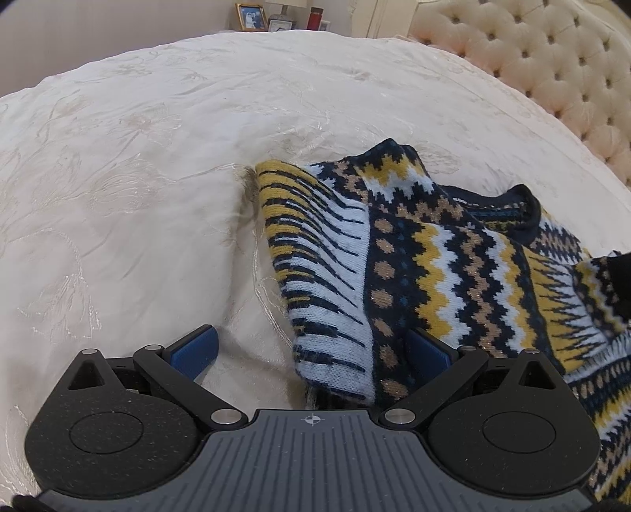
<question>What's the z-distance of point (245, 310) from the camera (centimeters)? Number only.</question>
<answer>12.6</answer>
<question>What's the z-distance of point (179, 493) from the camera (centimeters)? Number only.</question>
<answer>3.7</answer>
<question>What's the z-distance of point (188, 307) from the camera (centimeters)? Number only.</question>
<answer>11.9</answer>
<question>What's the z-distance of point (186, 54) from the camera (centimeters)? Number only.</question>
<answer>32.3</answer>
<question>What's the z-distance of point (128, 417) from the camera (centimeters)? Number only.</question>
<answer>5.3</answer>
